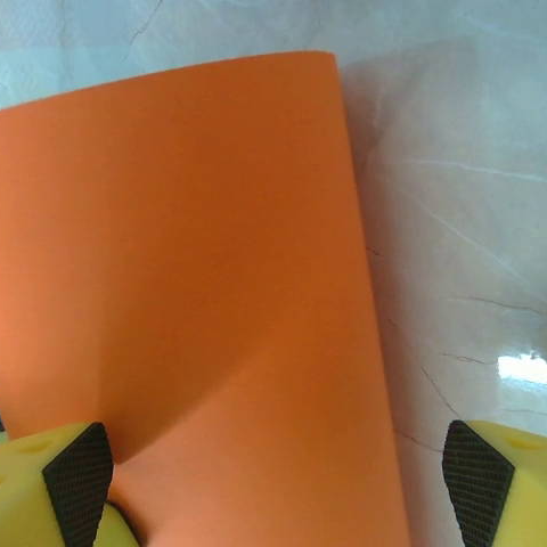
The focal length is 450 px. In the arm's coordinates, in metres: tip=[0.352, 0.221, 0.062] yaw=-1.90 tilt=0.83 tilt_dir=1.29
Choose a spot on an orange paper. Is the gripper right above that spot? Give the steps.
Orange paper: at (146, 238)
Where the gripper would land: (278, 442)
Gap right in the picture ≈ -0.020 m
Gap up in the picture ≈ 0.044 m
Picture right, in the arm's axes = (cos(yaw), sin(yaw)) = (cos(-1.90), sin(-1.90)) = (-0.323, -0.946)
Picture up, in the arm's axes = (-sin(yaw), cos(yaw)) = (0.946, -0.323)
Move = gap right × picture right + gap up × picture up = -0.020 × (-0.323, -0.946) + 0.044 × (0.946, -0.323) = (0.048, 0.005) m
Target = tip + move = (0.352, 0.221) + (0.048, 0.005) = (0.400, 0.226) m
Length of the move = √(0.048² + 0.005²) = 0.048 m
Lined up (within 0.02 m)? 0.048 ≥ 0.02, so no
